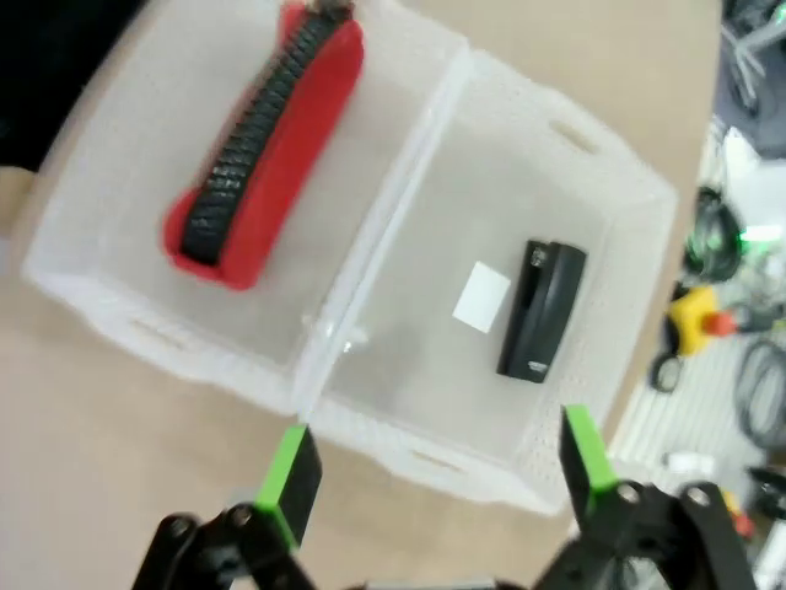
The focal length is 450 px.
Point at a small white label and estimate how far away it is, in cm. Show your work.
Pixel: (483, 295)
Edges: (468, 325), (495, 270)
Size in the image = √((495 − 468)² + (325 − 270)²) = 61 px
Physical size ≈ 5.2 cm
Distance from the camera = focal length × physical size / size in the image = 450 × 5.2 / 61 = 38.4 cm
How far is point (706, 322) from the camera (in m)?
0.51
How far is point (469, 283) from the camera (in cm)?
36.6
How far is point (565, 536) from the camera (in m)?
0.39
